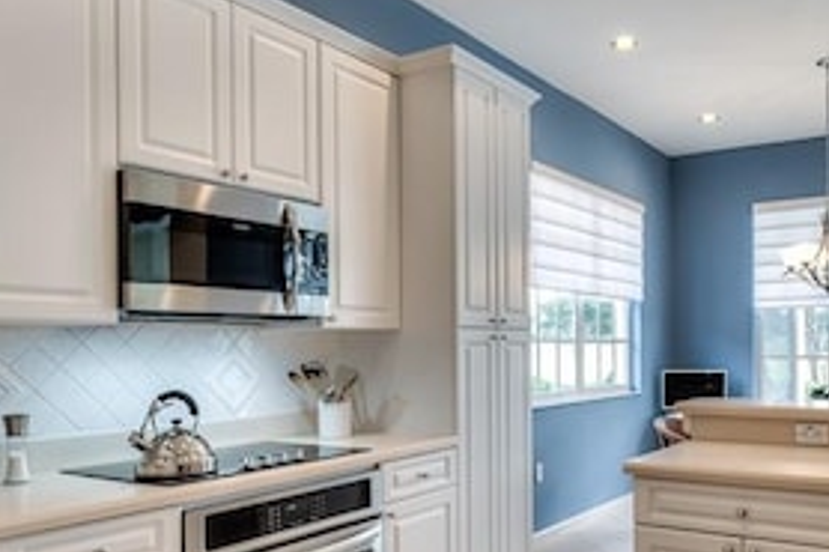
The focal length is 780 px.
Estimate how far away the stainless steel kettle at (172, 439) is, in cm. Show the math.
Opposite edges: (172, 389), (172, 480)
True size ≈ 26.7 cm
Size in pixels = 480 - 389 = 91 px
Distance = focal length * true size / size in pixels = 780 * 26.7 / 91 = 228.9 cm
